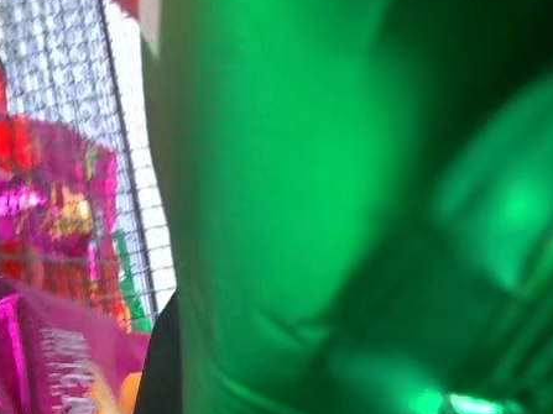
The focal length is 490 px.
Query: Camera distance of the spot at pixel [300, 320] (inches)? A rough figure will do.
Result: about 2 in
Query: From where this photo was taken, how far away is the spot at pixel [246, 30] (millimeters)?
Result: about 56 mm
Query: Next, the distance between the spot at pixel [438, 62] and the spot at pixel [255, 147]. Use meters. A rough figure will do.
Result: about 0.02 m
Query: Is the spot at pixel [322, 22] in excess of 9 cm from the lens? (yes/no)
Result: no
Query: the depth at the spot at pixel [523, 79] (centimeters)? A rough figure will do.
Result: about 5 cm
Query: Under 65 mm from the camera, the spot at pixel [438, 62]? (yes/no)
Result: yes
